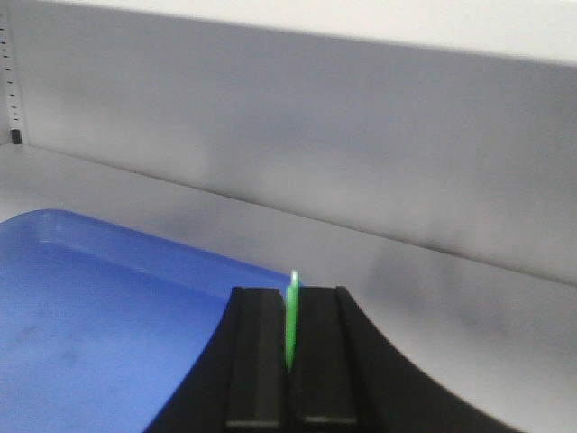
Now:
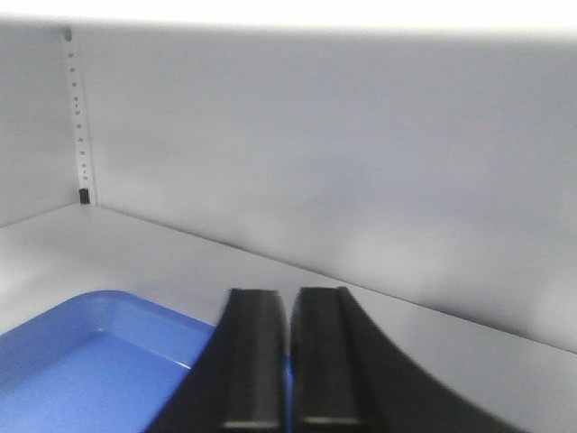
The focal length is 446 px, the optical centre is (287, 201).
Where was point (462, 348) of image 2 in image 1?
[344, 249]
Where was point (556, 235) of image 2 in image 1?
[415, 160]
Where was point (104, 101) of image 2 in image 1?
[32, 44]
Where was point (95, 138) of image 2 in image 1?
[25, 80]
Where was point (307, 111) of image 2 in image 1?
[223, 57]
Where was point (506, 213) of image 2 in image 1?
[379, 144]
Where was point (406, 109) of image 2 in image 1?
[303, 57]
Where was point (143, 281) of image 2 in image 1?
[80, 208]
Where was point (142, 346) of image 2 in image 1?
[82, 254]
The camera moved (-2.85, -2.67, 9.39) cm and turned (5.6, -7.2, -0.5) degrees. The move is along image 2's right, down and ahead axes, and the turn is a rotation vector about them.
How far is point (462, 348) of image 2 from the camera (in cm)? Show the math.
Match in image 1: (344, 249)
Lens distortion: small
Corrected for the turn = (344, 249) rotated by (-5.6, 7.2, 0.5) degrees = (403, 296)
Shift in x = 403 - 462 = -59 px
Pixels from centre = 403 - 287 = 116 px
Depth = (focal length × move right - pixels from centre × move ahead) / shift = (446 × (-2.85) - 116 × 9.39) / (-59) = (-1271.1 - 1089.24) / (-59) = -2360.34 / (-59) = 40.0 cm
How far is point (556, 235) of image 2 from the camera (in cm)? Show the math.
Match in image 1: (415, 160)
Lens distortion: small
Corrected for the turn = (415, 160) rotated by (-5.6, 7.2, 0.5) degrees = (478, 204)
Shift in x = 478 - 556 = -78 px
Pixels from centre = 478 - 287 = 191 px
Depth = (focal length × move right - pixels from centre × move ahead) / shift = (446 × (-2.85) - 191 × 9.39) / (-78) = (-1271.1 - 1793.49) / (-78) = -3064.59 / (-78) = 39.3 cm
